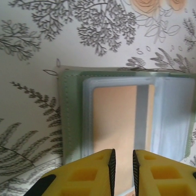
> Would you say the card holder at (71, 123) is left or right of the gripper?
left
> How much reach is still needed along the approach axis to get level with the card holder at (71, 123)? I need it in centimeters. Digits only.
1.4
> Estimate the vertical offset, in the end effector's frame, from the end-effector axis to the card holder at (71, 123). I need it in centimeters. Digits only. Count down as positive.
-1.4
